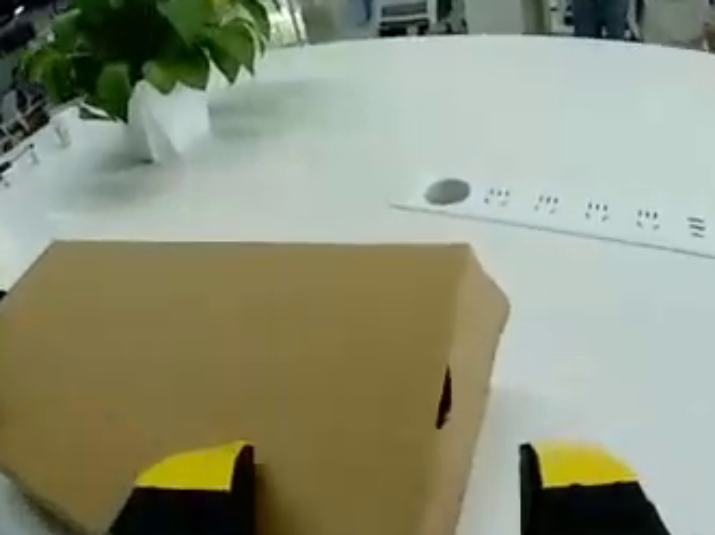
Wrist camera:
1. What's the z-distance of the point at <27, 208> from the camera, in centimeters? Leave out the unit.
67.0
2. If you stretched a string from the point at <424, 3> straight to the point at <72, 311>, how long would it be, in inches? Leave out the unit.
126.6
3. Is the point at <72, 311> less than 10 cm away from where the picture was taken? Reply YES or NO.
NO
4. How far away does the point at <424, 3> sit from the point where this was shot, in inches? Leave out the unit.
108.7
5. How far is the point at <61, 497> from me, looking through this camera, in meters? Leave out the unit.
0.126
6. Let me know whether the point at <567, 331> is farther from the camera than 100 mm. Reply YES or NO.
YES
